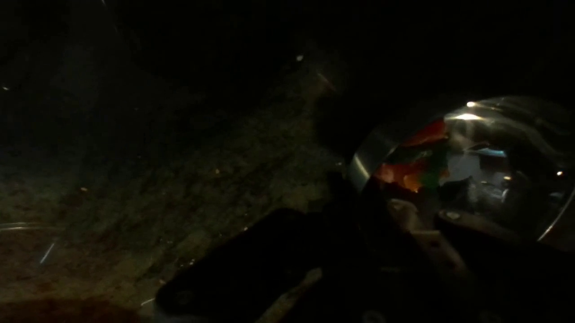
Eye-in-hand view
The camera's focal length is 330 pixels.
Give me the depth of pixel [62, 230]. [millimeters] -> 193 millimeters
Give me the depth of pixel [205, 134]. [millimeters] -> 181 millimeters
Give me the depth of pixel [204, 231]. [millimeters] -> 215 millimeters
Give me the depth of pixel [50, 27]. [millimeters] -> 141 millimeters
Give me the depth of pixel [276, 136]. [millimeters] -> 190 millimeters
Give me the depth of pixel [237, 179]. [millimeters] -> 200 millimeters
